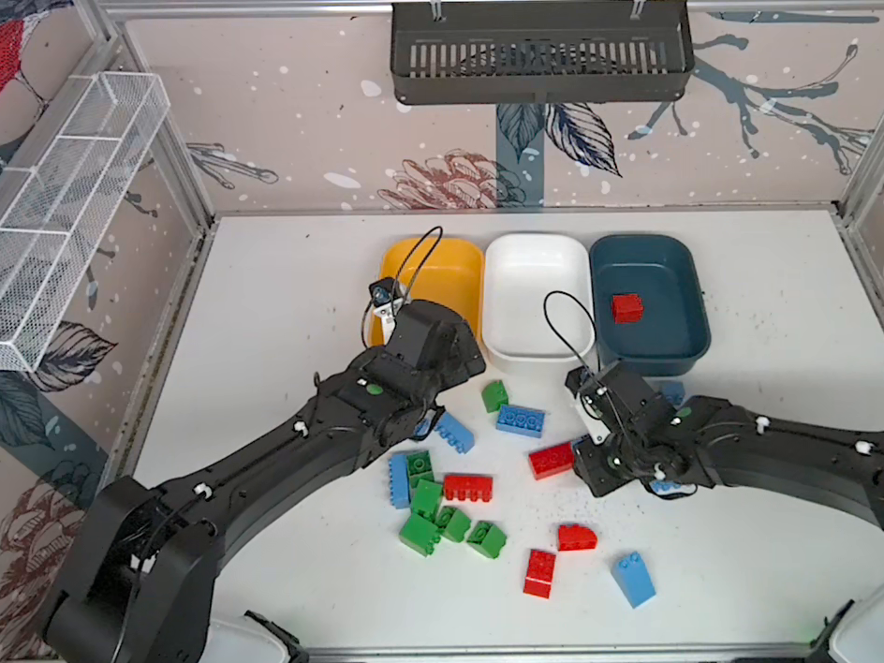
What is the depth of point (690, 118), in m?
1.14
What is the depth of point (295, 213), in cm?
125.3
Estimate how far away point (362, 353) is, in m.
0.68
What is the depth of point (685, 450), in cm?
63.8
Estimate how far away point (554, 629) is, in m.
0.81
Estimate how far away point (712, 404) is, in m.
0.67
